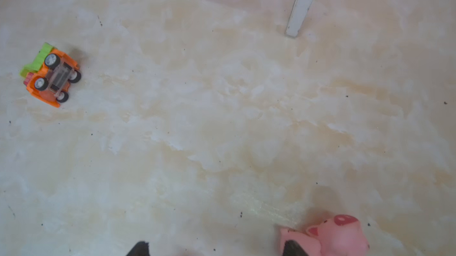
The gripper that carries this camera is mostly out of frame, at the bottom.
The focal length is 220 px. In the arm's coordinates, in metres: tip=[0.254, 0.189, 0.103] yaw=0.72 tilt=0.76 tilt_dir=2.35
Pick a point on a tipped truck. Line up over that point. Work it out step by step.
Tipped truck: at (52, 74)
Going straight down, the gripper lands at: (219, 227)
Gap right in the picture: about -0.151 m
Gap up in the picture: about 0.125 m
Picture right, in the arm's axes = (cos(yaw), sin(yaw)) = (cos(0.72), sin(0.72)) = (0.752, 0.659)
Picture up, in the arm's axes = (-sin(yaw), cos(yaw)) = (-0.659, 0.752)
Move = gap right * picture right + gap up * picture up = -0.151 * (0.752, 0.659) + 0.125 * (-0.659, 0.752) = (-0.196, -0.006) m
Goal = tip + move = (0.254, 0.189) + (-0.196, -0.006) = (0.058, 0.183) m
Length of the move = sqrt((-0.196)^2 + (-0.006)^2) = 0.196 m
Lined up before moving (within 0.02 m)? 0.196 >= 0.02, so no
